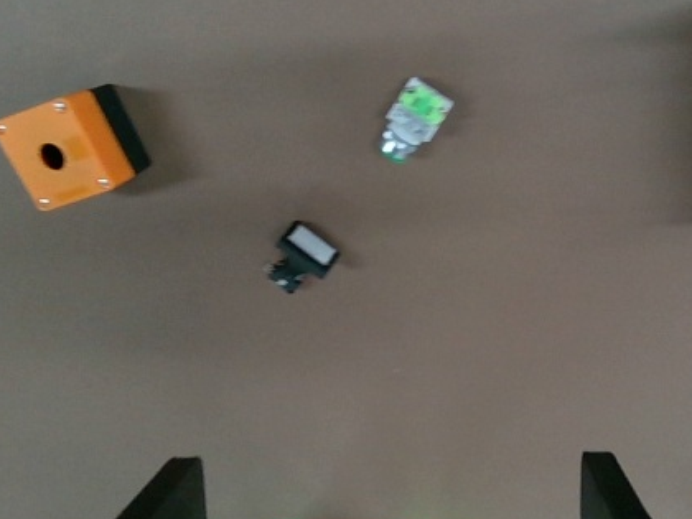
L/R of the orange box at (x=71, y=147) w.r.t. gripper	Left.
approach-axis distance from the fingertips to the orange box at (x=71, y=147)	33.5 cm.
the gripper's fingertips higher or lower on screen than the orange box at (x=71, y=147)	Lower.
